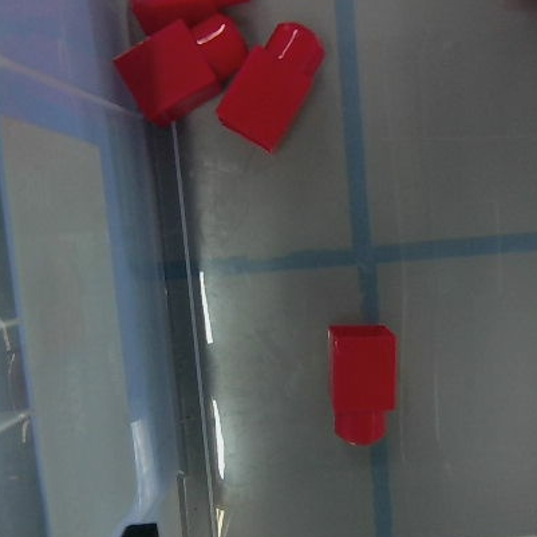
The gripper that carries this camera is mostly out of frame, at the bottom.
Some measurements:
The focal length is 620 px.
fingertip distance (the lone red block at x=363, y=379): 14.4 centimeters.
